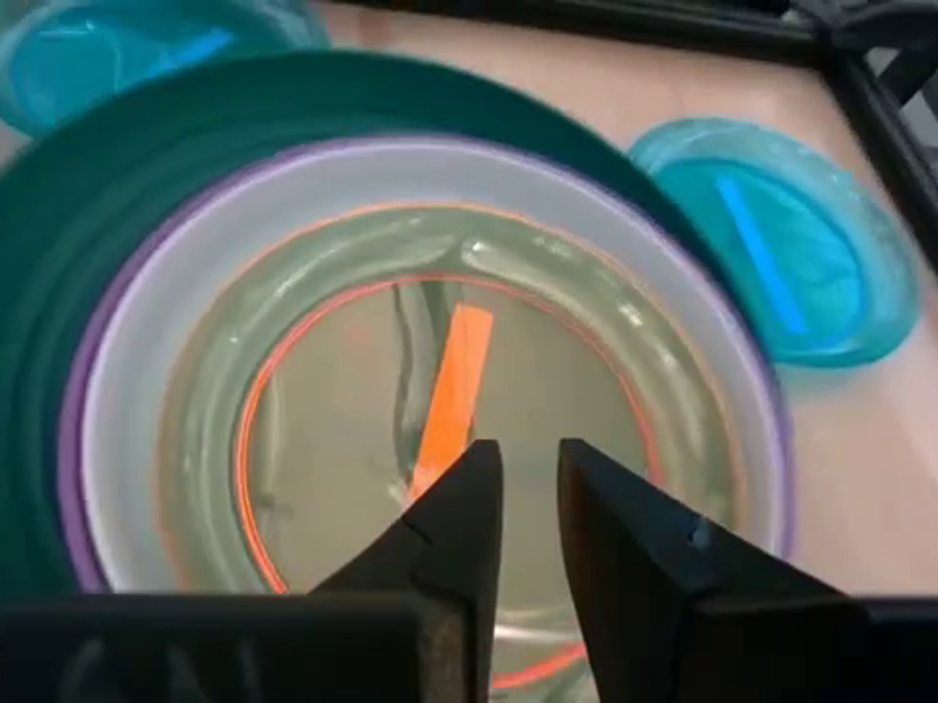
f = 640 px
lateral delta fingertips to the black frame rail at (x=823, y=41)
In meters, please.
right 0.222 meters
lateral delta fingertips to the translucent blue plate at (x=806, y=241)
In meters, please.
right 0.168 meters
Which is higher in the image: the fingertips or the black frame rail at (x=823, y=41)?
the black frame rail at (x=823, y=41)
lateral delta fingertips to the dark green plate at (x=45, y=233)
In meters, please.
left 0.127 meters
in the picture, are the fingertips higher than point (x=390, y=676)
yes
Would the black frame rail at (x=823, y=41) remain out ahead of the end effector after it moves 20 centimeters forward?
yes
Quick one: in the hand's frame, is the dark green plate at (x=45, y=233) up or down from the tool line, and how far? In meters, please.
up 0.027 meters
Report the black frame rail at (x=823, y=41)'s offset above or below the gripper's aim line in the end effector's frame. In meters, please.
up 0.104 meters
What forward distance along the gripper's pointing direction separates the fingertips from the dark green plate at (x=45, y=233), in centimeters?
8.0 centimeters
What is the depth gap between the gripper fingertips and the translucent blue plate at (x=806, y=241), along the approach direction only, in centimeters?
23.4 centimeters
